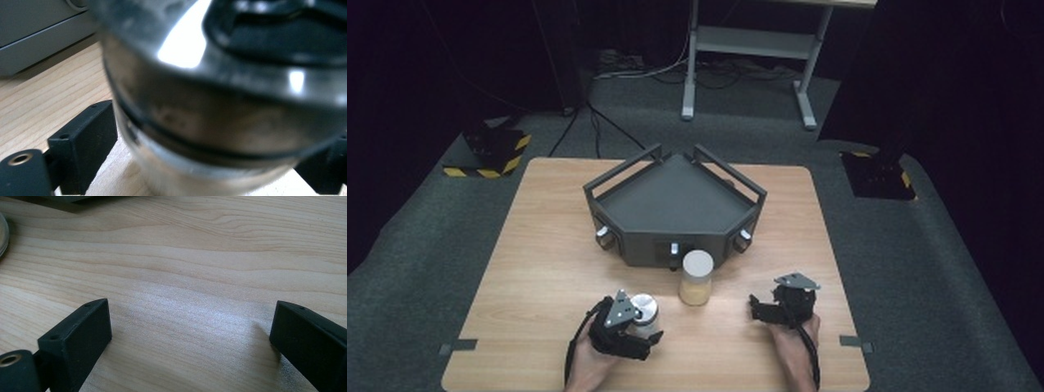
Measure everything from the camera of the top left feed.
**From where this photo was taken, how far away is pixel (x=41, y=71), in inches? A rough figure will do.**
approx. 6in

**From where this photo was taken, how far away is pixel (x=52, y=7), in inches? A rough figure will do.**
approx. 6in

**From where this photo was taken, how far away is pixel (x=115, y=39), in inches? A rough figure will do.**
approx. 7in

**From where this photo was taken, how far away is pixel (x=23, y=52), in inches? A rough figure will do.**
approx. 6in

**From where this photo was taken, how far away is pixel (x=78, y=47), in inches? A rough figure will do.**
approx. 7in

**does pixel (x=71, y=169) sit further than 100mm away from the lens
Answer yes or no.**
no

